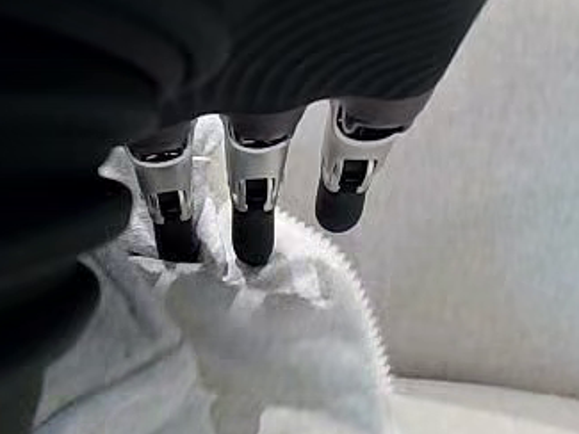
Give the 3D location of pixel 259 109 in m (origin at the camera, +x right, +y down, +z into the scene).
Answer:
(-0.005, -0.018, 0.099)

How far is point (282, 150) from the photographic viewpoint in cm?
15.0

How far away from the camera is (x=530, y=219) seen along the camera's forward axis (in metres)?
0.32

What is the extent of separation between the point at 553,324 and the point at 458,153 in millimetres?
106

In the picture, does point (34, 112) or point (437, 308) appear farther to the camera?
point (437, 308)

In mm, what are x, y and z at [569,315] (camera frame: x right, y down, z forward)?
(146, 54, 326)

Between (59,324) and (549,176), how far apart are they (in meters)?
0.29

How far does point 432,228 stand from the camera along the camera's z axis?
343 mm

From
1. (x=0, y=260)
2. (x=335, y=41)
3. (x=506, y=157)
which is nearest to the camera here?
(x=0, y=260)

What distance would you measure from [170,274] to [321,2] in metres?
0.10

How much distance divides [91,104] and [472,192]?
0.29 meters

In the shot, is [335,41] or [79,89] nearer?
[79,89]

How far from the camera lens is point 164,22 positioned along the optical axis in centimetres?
6.5

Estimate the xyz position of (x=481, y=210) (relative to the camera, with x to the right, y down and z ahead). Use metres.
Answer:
(0.102, -0.002, 0.330)

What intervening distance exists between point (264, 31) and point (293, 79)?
1.5 cm

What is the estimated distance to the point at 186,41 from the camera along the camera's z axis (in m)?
0.07

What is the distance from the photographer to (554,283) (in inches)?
12.78

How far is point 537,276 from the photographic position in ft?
1.07

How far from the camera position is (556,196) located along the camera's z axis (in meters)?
0.31

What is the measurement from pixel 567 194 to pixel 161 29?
0.29 m

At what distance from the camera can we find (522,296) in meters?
0.33

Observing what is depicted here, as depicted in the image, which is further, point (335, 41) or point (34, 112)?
point (335, 41)

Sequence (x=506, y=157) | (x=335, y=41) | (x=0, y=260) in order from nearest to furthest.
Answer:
(x=0, y=260), (x=335, y=41), (x=506, y=157)
